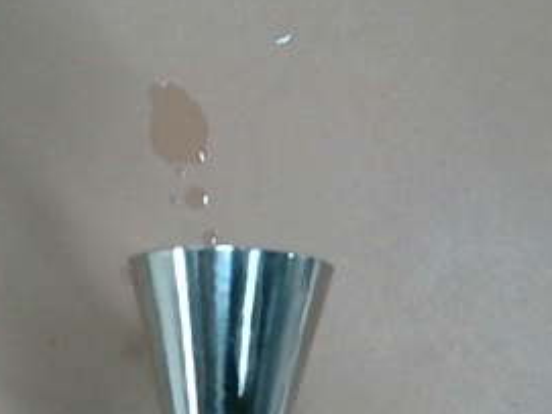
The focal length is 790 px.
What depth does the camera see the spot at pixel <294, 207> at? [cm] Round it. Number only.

34

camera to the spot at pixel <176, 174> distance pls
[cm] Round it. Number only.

33

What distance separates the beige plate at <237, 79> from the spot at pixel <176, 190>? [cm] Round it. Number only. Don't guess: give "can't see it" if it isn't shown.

can't see it

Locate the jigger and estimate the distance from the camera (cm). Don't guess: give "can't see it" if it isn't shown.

<227, 351>, 14 centimeters

